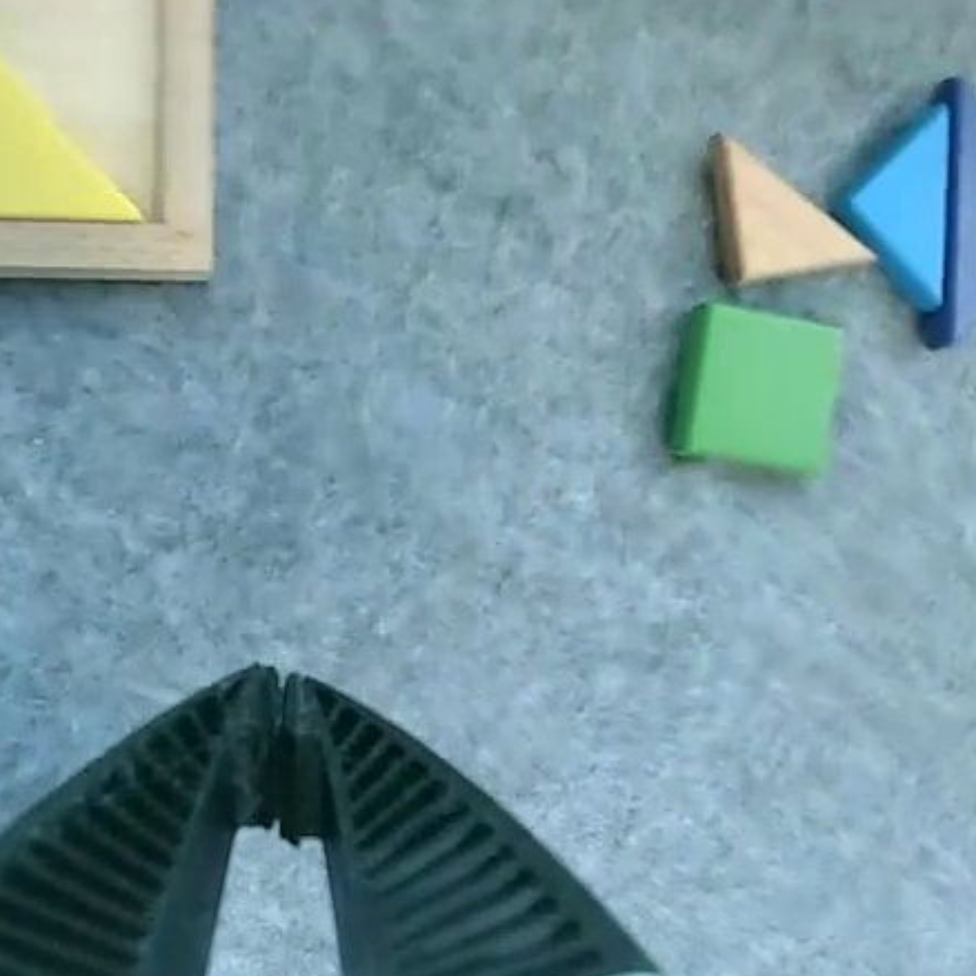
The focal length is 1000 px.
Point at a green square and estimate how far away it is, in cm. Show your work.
Pixel: (759, 374)
Opposite edges: (682, 377), (834, 398)
Apparent span = √((834 - 682)² + (398 - 377)²) = 153 px
Actual span ≈ 3.6 cm
Depth = focal length × actual span / apparent span = 1000 × 3.6 / 153 = 23.5 cm
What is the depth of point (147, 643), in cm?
21.6
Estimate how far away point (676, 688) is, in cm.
23.6
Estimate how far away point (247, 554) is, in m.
0.219
